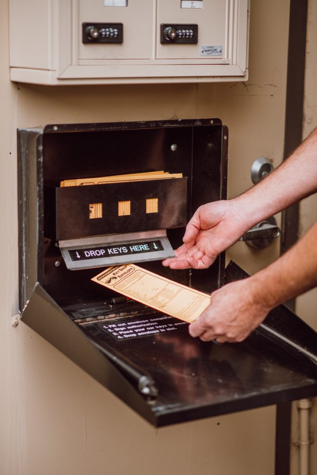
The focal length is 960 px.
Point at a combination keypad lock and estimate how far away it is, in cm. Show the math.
Position in the image: (102, 33)
Endpoints: (82, 33), (122, 33)
Apparent span = 122 − 82 = 40 px
Real span ≈ 8.3 cm
Depth = focal length × real span / apparent span = 960 × 8.3 / 40 = 199.2 cm
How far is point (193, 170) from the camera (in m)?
2.336
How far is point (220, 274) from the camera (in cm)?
229.8
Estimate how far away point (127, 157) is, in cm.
224.3
